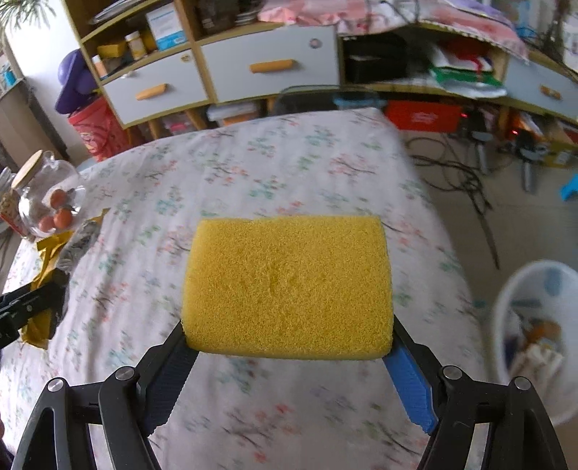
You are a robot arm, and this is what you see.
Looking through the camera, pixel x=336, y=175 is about 10 in away.
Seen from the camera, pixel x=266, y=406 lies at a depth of 7 in.
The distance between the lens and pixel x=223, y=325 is 3 in.
